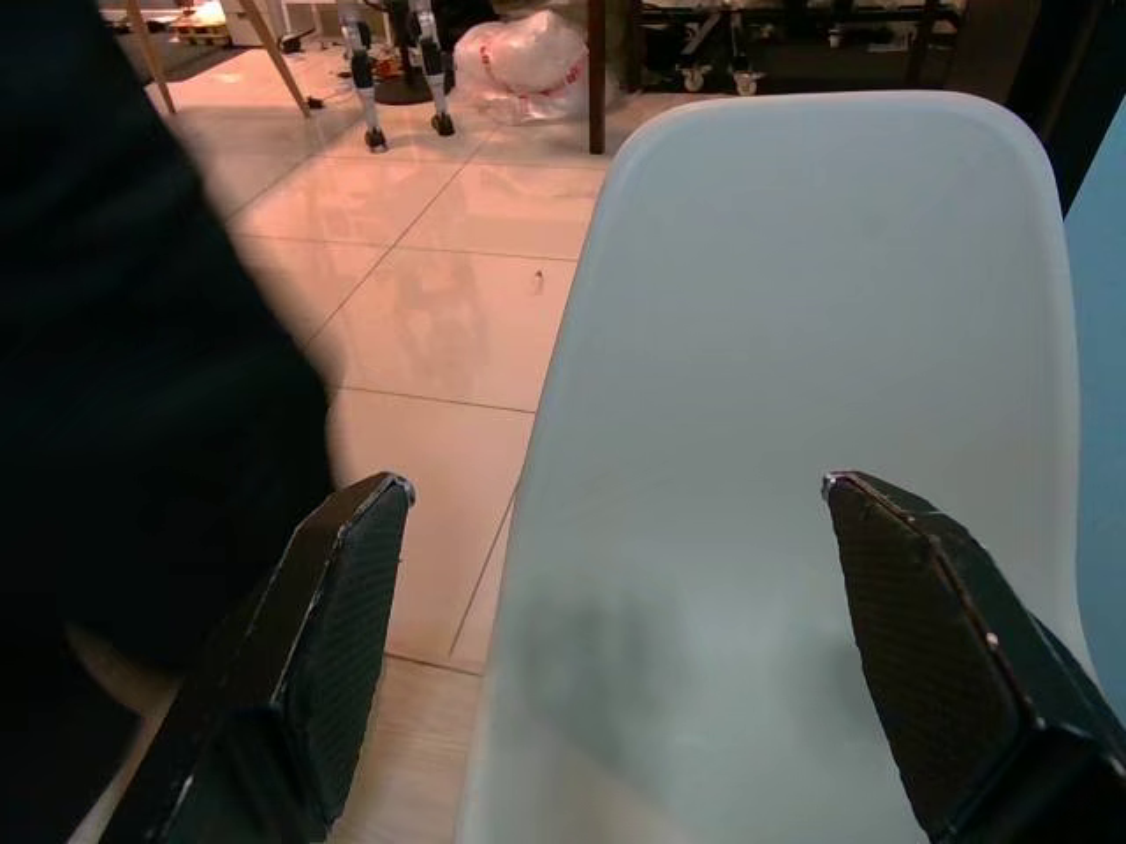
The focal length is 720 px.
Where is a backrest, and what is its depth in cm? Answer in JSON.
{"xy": [829, 334], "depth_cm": 41.3}
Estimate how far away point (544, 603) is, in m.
0.475
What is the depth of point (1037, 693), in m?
0.066
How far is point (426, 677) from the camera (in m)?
0.940
